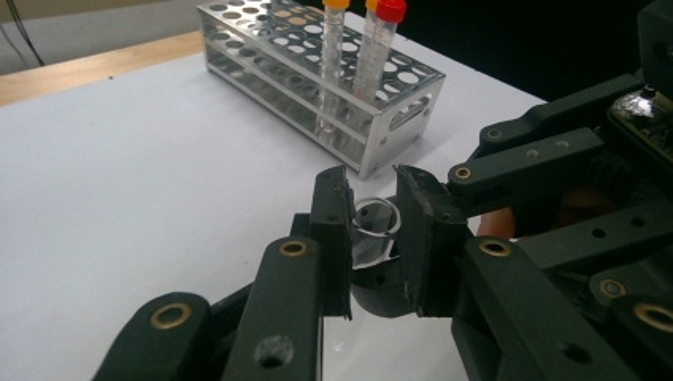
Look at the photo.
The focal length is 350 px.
> How far from the camera would you say the spot at (443, 110) is in cm?
about 40.9 cm
> Say the depth of the spot at (429, 323). (in cm)
about 22.3 cm
> I'm wondering how far the spot at (429, 323) is from the spot at (316, 121). (in cm)
about 19.8 cm
> In this picture, how far from the camera is the spot at (316, 121) in cm?
about 32.4 cm
> i need the depth for the spot at (221, 67)
(in cm)
about 38.2 cm
> From the camera's point of view, is the spot at (99, 299) or the spot at (199, 199) farther away?
the spot at (199, 199)
